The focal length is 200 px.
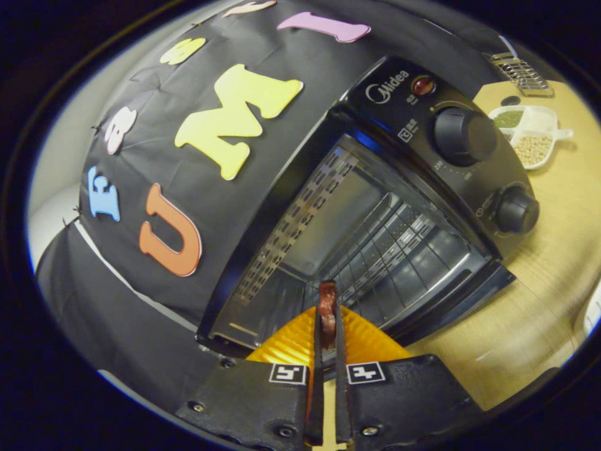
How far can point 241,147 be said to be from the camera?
1.550 ft

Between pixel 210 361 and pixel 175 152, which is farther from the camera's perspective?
pixel 210 361

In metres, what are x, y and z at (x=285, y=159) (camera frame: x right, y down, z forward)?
(-0.040, -0.183, 0.467)

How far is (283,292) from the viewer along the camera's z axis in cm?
31.2

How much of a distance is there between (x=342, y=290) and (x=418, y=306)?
0.429 ft

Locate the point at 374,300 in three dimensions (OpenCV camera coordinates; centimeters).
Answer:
(8.2, 10.0, 20.5)

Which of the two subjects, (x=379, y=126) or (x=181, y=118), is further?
(x=181, y=118)

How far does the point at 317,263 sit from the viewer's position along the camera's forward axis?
36.1 centimetres

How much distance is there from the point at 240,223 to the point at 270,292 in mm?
291

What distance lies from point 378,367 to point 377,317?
143 mm

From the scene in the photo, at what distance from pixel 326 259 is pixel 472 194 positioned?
0.29 metres

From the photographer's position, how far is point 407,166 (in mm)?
92

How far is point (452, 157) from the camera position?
0.246 ft

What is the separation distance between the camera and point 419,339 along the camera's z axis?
0.13 meters

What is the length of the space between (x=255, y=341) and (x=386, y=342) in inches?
6.95

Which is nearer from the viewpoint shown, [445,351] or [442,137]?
[442,137]

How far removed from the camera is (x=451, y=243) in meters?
0.15

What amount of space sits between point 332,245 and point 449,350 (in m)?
0.27

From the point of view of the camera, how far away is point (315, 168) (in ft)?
0.30

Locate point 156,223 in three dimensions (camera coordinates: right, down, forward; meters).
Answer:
(-0.501, -0.011, 0.560)

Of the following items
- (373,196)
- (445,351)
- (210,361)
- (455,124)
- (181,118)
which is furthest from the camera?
(210,361)

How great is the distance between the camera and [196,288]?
610 millimetres

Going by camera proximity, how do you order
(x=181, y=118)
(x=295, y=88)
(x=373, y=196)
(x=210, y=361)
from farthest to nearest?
1. (x=210, y=361)
2. (x=181, y=118)
3. (x=295, y=88)
4. (x=373, y=196)
